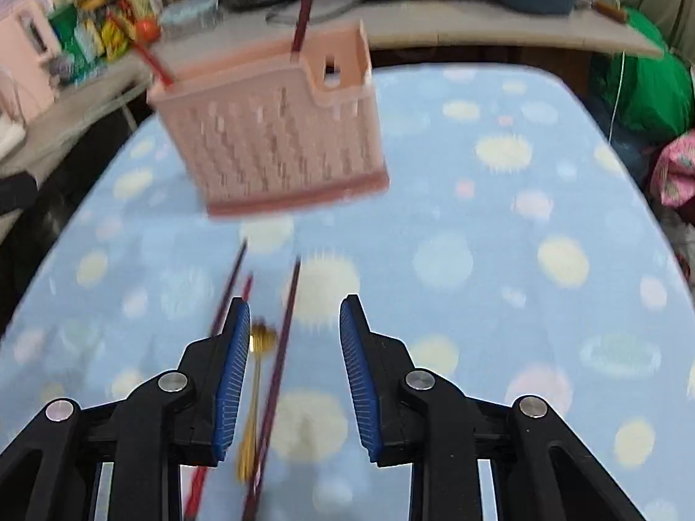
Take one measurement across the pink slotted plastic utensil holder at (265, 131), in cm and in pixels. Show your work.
True span ≈ 15.7 cm
Edge pixels: (252, 44), (288, 208)
Span in pixels = √((288 − 252)² + (208 − 44)²) = 168 px
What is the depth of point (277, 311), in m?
0.290
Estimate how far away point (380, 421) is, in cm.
6.7
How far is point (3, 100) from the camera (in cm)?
58.2
